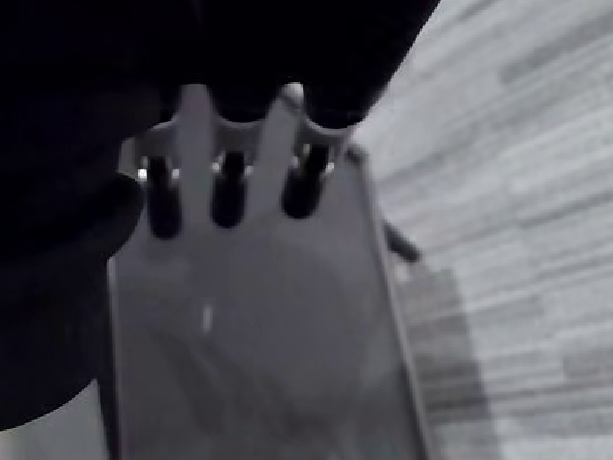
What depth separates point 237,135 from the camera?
4.56 inches

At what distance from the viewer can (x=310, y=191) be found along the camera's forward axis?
0.157 meters

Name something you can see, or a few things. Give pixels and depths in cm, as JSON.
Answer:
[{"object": "dark cabinet", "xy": [253, 404], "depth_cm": 24.6}]

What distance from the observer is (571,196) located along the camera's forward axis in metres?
0.619

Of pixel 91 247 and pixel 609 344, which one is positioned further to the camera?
pixel 609 344

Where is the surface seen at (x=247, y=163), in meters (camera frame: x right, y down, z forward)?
(-0.018, -0.020, 0.137)

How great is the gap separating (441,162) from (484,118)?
0.257ft

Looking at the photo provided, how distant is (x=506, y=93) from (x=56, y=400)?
0.742 meters

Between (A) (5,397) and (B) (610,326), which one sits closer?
(A) (5,397)

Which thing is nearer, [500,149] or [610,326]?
[610,326]

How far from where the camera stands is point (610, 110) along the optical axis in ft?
2.027

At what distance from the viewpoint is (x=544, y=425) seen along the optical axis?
0.564 m

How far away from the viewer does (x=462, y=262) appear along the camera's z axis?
0.674m

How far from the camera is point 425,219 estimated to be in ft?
2.371

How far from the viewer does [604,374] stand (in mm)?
546

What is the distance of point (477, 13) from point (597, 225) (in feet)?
1.208

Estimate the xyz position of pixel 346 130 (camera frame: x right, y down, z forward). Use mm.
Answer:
(9, -24, 114)

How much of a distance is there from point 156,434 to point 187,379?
3.3cm
